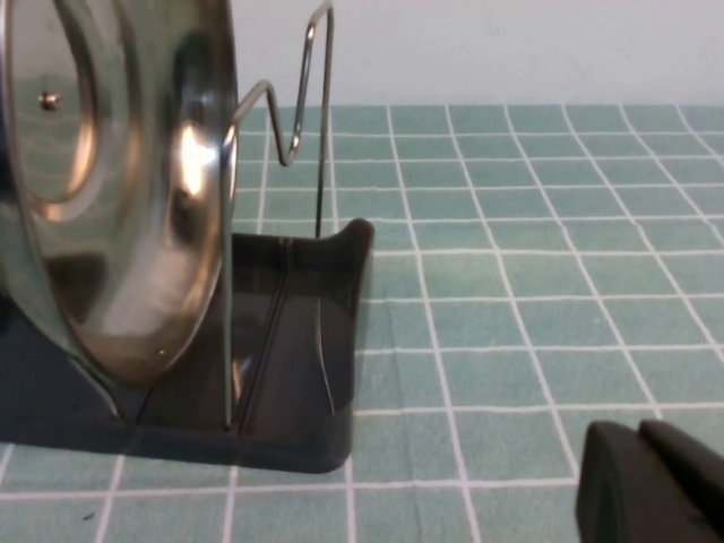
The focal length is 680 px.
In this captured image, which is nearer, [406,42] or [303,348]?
[303,348]

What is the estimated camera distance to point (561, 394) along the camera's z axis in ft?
1.30

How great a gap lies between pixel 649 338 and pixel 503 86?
0.33m

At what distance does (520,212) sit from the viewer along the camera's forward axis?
539 mm

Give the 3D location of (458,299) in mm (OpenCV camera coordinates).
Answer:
(65, 9, 452)

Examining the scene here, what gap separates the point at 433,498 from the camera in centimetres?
33.6

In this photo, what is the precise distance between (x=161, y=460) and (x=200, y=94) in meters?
0.19

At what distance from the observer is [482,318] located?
0.44 meters

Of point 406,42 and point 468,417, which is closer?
point 468,417

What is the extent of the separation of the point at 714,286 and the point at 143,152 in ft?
1.27

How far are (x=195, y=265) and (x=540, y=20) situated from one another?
42.1 cm

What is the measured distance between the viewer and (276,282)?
452 mm

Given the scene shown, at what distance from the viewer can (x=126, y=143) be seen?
0.35 metres

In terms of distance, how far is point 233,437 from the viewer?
332mm

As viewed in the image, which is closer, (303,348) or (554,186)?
(303,348)

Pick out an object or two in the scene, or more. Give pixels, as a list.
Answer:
- wire prongs (302,102)

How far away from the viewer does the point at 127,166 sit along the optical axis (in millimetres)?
355

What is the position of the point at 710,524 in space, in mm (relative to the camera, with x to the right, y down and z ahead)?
(43, 29, 85)
